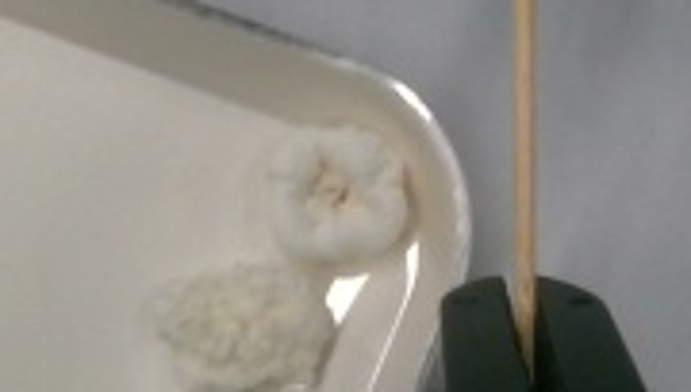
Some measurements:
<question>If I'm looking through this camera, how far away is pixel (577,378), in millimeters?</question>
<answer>Roughly 78 millimeters.</answer>
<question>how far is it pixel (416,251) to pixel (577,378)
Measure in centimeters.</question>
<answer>Roughly 6.3 centimeters.</answer>
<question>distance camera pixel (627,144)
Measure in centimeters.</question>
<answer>Roughly 14.4 centimeters.</answer>
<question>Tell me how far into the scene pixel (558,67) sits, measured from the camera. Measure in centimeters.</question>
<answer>Roughly 15.1 centimeters.</answer>
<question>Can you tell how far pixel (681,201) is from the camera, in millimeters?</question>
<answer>Roughly 140 millimeters.</answer>
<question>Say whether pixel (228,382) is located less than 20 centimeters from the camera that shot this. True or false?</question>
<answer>True.</answer>
